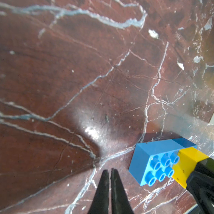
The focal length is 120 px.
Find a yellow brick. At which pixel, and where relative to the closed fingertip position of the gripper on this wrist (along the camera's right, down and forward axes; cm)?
(186, 163), offset (9.1, 1.1, 4.2)

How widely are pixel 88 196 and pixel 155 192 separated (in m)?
0.128

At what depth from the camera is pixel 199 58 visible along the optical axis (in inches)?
5.12

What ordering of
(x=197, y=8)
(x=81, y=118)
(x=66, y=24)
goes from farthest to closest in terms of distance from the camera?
(x=197, y=8) → (x=81, y=118) → (x=66, y=24)

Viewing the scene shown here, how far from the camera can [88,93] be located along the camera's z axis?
0.079 metres

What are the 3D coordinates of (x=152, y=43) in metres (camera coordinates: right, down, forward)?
(0.035, -0.046, 0.092)

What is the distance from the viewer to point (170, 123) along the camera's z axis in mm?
142

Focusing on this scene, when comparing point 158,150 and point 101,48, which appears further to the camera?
point 158,150

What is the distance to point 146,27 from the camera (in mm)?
85

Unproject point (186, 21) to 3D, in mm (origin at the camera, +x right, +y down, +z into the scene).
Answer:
(70, -70, 103)

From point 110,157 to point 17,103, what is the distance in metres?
0.081

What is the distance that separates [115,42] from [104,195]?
8.7 centimetres

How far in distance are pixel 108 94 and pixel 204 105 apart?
16.7 cm

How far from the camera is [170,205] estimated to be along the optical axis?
9.47 inches

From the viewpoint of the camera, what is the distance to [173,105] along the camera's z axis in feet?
0.438

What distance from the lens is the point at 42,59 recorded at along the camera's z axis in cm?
6.1

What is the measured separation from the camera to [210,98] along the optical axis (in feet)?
0.580

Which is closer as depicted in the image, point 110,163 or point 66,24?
point 66,24
